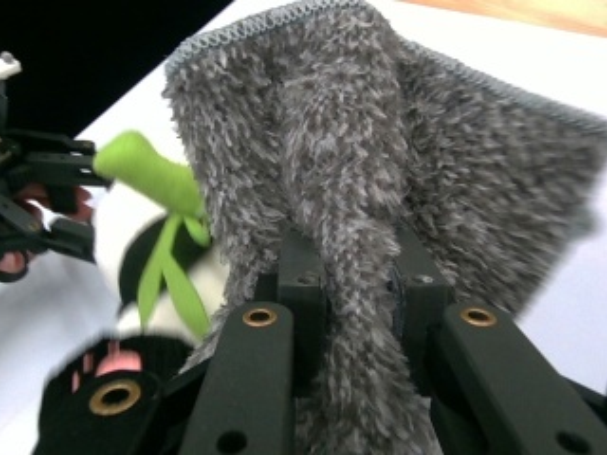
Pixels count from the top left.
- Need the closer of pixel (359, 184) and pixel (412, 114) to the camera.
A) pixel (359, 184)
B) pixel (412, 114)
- A)
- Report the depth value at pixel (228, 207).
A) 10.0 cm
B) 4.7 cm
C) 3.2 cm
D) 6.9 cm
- A)
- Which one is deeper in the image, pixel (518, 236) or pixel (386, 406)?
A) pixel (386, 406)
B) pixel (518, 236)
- B)
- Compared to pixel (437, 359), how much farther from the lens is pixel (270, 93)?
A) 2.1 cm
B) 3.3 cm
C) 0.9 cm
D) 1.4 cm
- B)
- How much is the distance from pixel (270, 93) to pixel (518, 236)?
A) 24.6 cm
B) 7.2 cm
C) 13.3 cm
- B)
